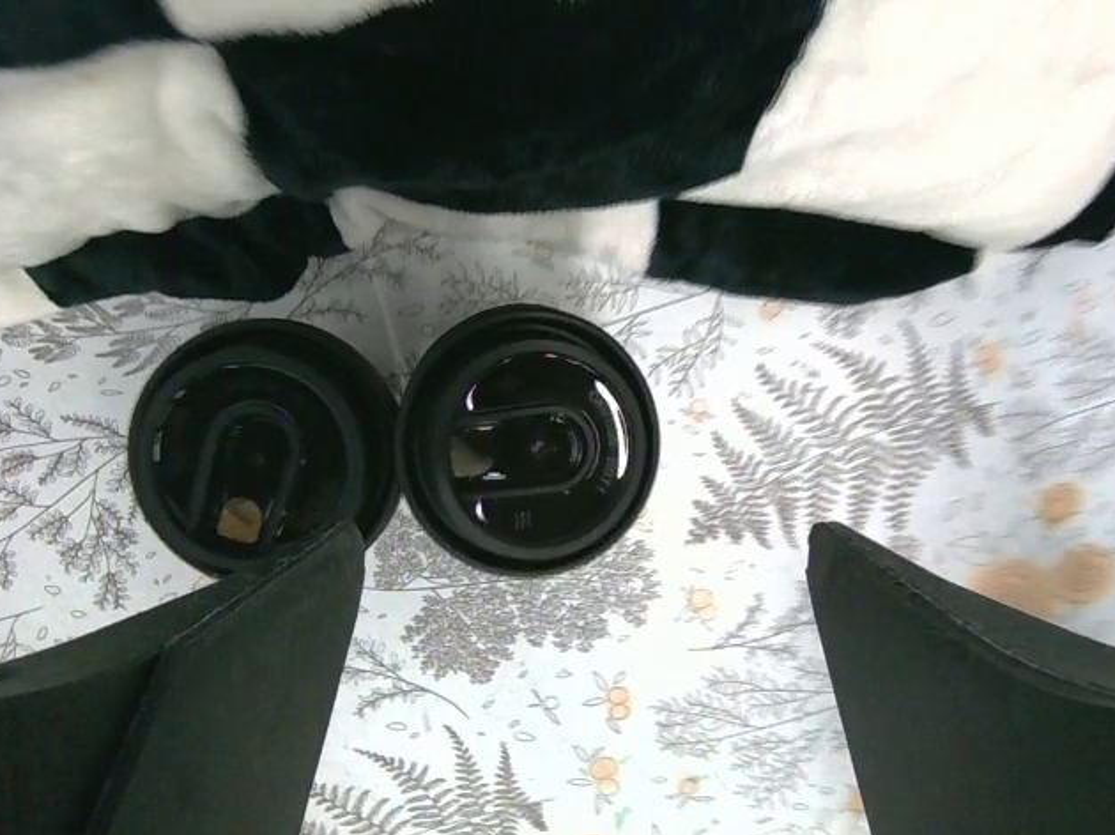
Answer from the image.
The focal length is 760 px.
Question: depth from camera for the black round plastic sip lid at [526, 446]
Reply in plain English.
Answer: The black round plastic sip lid at [526, 446] has a depth from the camera of 24.2 cm.

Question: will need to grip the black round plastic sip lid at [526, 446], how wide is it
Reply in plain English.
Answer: The black round plastic sip lid at [526, 446] measures 8.4 cm across.

